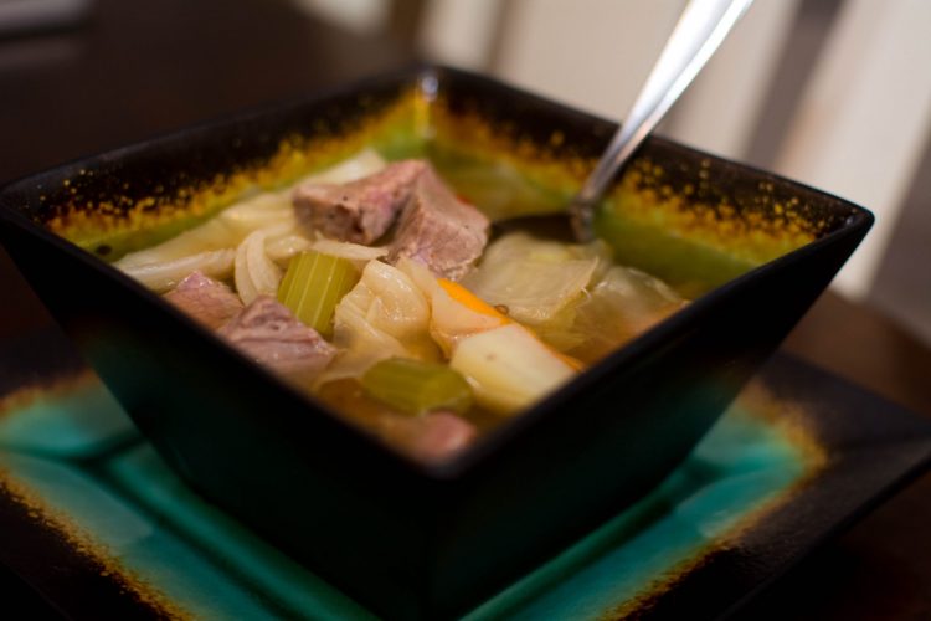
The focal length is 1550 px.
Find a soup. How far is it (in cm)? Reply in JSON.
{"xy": [402, 299], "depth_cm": 32.7}
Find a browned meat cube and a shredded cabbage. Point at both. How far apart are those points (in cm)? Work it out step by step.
Browned meat cube: pixel (358, 203), depth ≈ 35.3 cm
Shredded cabbage: pixel (535, 276), depth ≈ 35.5 cm
Gap across the image ≈ 4.4 cm
Depth gap = 35.5 − 35.3 = 0.2 cm
Distance = √(gap across the image² + depth gap²) = √(4.4² + 0.2²) = 4.4 cm
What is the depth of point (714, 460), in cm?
36.2
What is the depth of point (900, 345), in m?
0.43
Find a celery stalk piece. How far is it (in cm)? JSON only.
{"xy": [417, 386], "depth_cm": 28.8}
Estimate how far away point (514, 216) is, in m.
0.39
